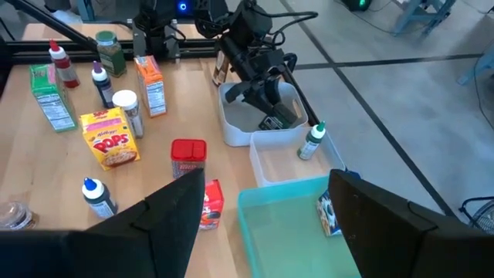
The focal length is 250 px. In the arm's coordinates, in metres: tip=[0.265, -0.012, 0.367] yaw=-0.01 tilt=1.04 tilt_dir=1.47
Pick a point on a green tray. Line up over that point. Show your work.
Green tray: pixel (297, 232)
Where the gripper would land: below the picture
Error right in the picture ≈ 0.150 m
Error up in the picture ≈ 0.109 m
Picture right, in the arm's axes = (cos(yaw), sin(yaw)) = (cos(-0.01), sin(-0.01)) = (1.000, -0.010)
Picture up, in the arm's axes = (-sin(yaw), cos(yaw)) = (0.010, 1.000)
Move = error right × picture right + error up × picture up = 0.150 × (1.000, -0.010) + 0.109 × (0.010, 1.000) = (0.151, 0.107) m
New position = tip + move = (0.265, -0.012) + (0.151, 0.107) = (0.416, 0.095) m
Length of the move = √(0.151² + 0.107²) = 0.185 m
Lined up before moving (within 0.02 m)? 0.185 ≥ 0.02, so no
